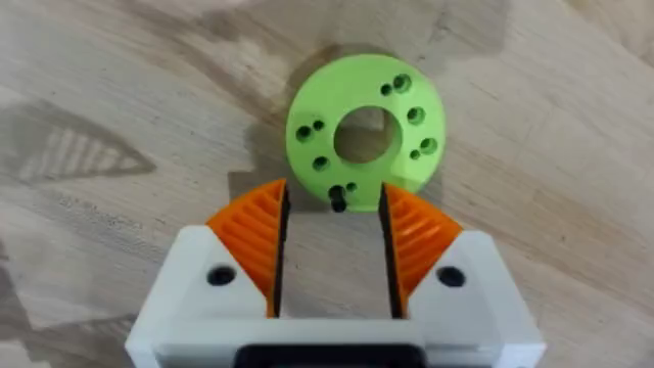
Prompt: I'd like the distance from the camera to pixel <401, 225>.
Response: 14.9 cm

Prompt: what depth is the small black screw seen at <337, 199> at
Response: 20.8 cm

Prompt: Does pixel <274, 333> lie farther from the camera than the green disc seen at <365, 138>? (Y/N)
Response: N

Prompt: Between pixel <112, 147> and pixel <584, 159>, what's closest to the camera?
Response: Pixel <112, 147>

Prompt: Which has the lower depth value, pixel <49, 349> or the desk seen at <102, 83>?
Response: The desk seen at <102, 83>

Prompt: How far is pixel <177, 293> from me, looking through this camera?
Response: 11.1 cm

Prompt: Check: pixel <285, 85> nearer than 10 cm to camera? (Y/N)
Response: N

